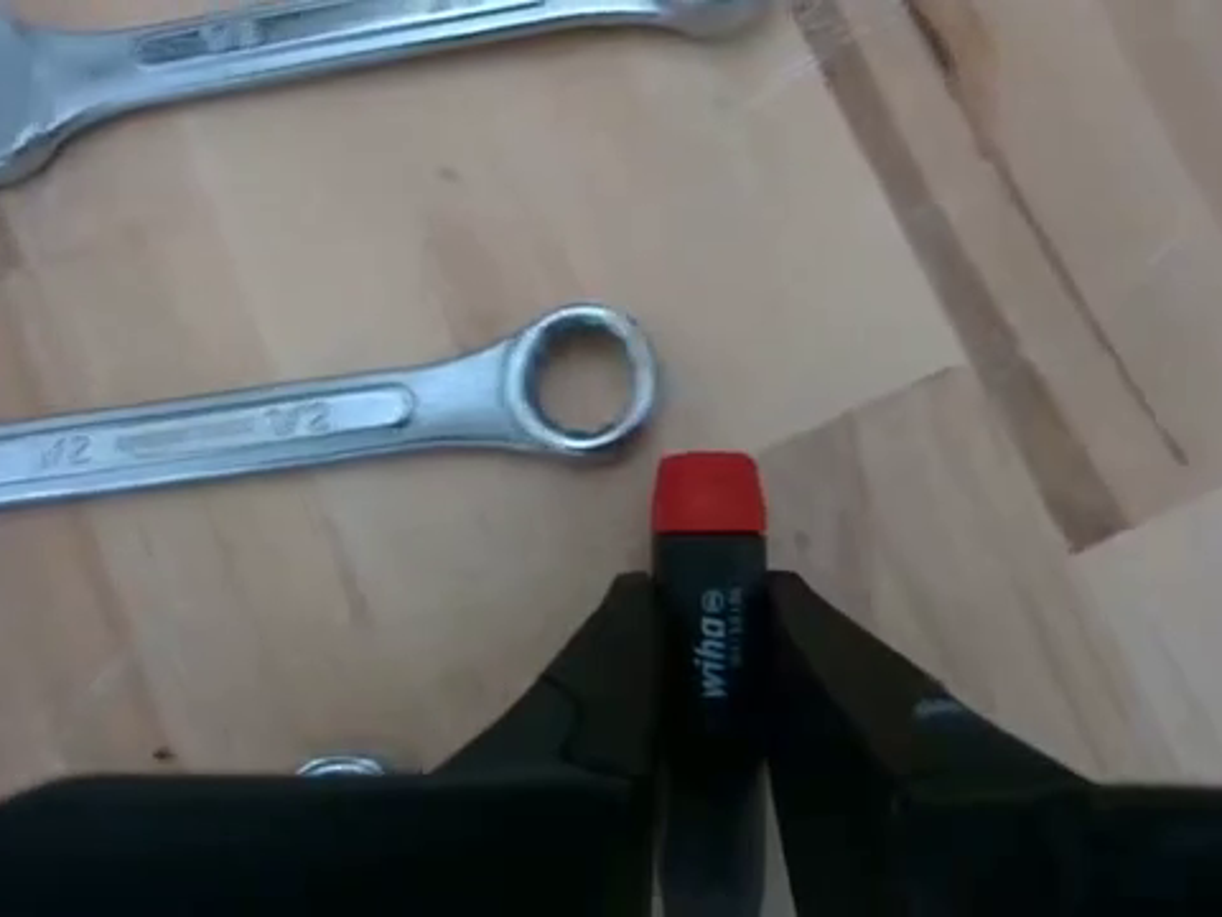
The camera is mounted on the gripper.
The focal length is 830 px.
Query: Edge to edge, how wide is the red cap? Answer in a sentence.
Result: A grasp on the red cap requires a jaw opening of about 1.2 cm.
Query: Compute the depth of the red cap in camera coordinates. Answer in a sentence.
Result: The camera sees the red cap at a depth of 9.3 cm.
